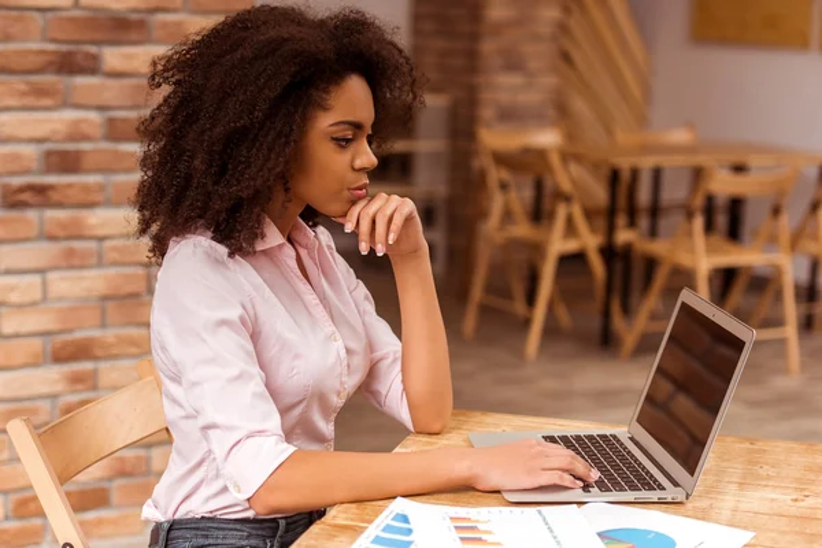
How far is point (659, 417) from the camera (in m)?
2.436
